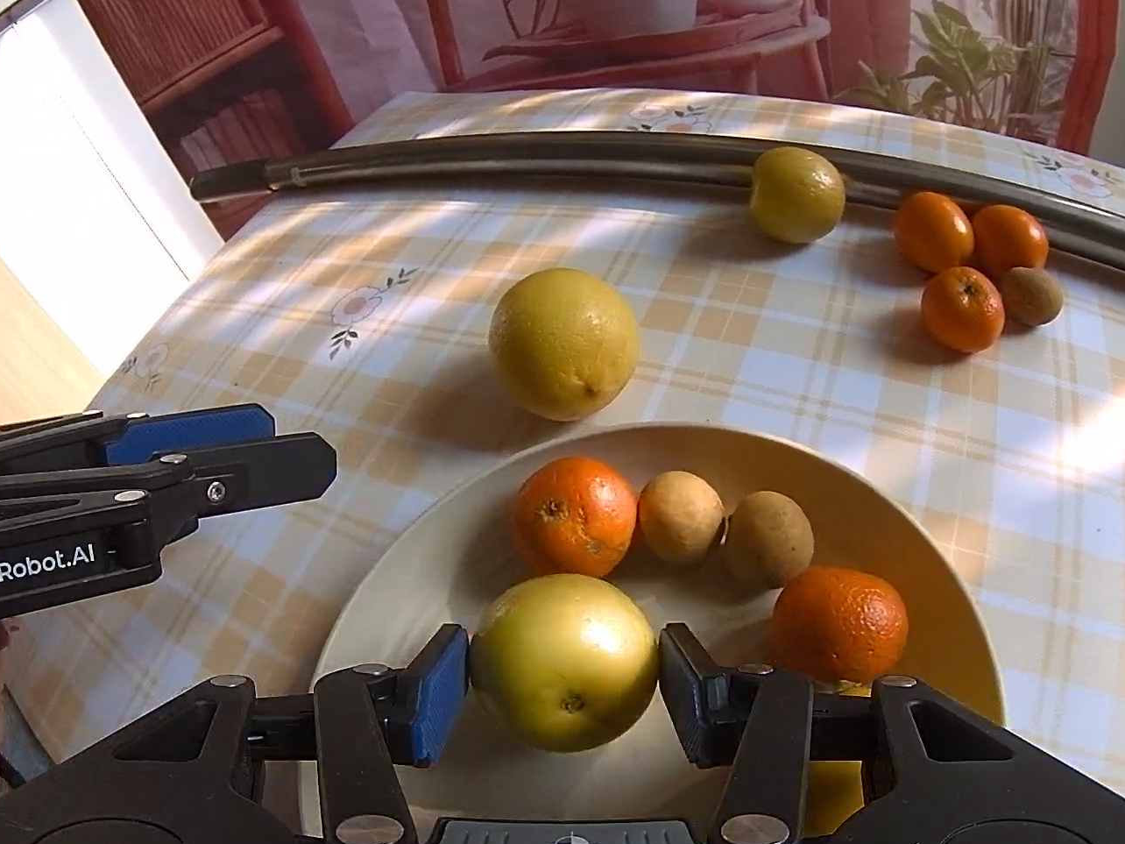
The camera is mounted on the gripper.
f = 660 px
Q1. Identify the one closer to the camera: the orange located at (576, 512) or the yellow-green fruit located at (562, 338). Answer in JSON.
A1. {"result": "orange"}

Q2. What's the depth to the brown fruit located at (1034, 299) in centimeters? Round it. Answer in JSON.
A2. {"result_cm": 22}

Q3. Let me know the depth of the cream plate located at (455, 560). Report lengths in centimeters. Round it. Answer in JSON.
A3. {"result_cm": 22}

